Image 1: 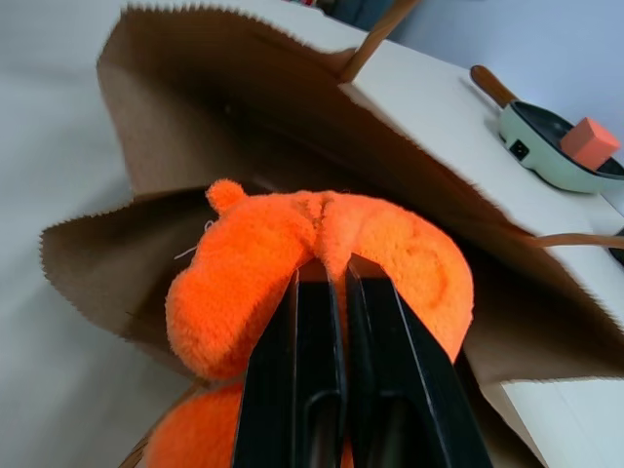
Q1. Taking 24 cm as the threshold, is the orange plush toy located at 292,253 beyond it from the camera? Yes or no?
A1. no

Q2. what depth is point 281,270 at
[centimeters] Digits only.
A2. 9.8

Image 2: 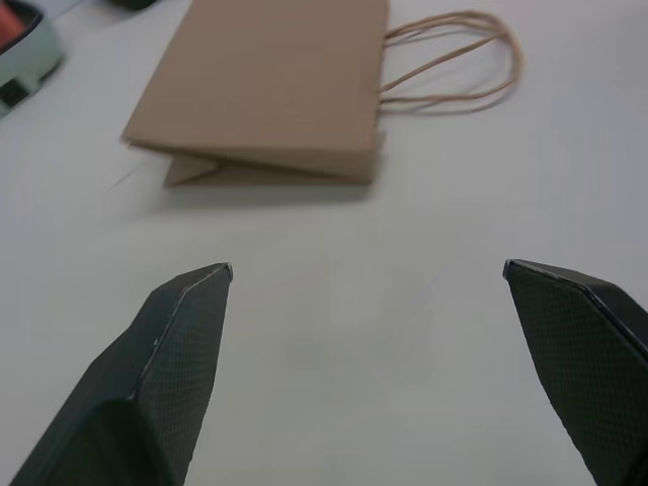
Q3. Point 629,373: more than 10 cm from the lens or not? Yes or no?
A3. no

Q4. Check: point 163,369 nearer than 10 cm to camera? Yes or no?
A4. yes

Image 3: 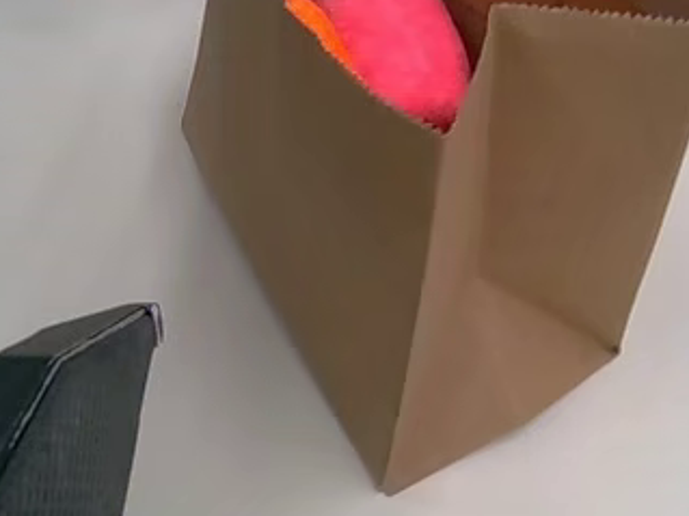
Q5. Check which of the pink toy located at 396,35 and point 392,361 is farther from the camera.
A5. pink toy located at 396,35

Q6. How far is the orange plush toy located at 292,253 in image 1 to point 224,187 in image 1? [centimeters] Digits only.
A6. 4.6

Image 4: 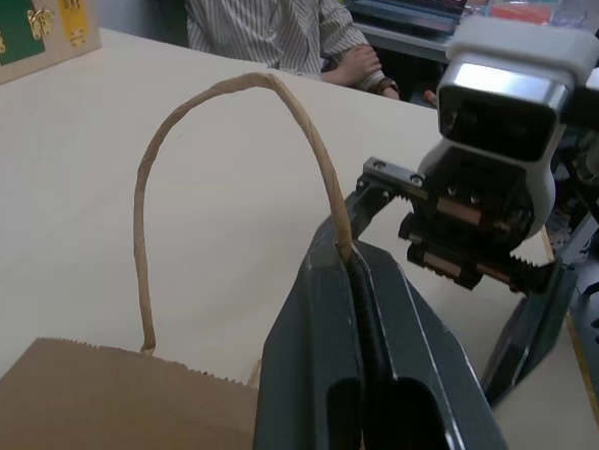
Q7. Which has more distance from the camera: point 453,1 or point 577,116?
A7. point 453,1

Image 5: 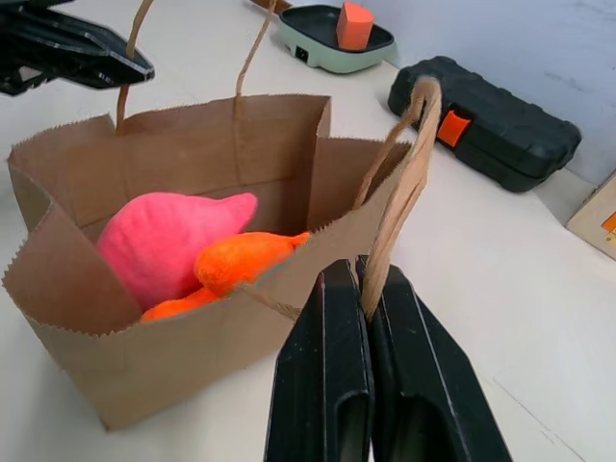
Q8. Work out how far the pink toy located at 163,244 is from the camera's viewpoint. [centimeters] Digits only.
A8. 23.8

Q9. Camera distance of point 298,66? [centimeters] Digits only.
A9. 67.9

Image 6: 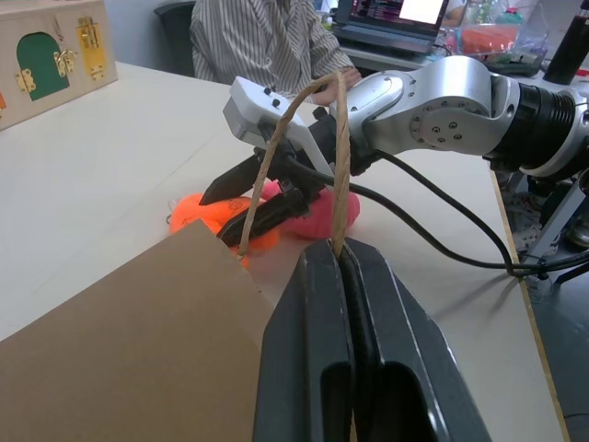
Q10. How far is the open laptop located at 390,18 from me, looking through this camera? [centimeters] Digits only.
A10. 121.2

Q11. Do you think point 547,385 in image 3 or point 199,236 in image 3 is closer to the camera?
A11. point 547,385 in image 3

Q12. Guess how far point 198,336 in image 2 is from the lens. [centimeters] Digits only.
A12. 7.7

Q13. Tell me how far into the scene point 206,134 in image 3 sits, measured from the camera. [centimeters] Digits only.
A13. 34.0

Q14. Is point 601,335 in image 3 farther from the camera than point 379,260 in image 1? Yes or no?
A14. yes

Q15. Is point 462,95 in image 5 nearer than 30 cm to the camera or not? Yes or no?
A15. no

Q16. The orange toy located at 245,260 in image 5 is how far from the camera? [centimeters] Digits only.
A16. 22.7

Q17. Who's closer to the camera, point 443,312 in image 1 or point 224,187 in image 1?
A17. point 443,312 in image 1

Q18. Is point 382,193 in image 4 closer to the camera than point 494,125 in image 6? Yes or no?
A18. yes

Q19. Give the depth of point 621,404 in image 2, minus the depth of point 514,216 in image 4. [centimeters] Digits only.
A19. -10.3

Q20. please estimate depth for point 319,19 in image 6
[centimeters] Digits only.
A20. 107.9

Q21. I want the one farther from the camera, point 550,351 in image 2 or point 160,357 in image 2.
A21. point 550,351 in image 2

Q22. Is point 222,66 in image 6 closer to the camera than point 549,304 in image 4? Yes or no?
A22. no

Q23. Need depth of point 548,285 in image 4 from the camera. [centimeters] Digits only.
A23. 16.2

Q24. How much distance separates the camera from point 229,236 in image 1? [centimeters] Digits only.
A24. 10.5

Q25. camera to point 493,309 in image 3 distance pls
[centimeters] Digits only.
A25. 24.9

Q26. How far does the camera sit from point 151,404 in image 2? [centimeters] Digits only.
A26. 5.8

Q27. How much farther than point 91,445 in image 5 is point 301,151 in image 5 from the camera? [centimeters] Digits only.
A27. 7.3

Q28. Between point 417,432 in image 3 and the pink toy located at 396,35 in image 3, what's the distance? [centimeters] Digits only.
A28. 12.7

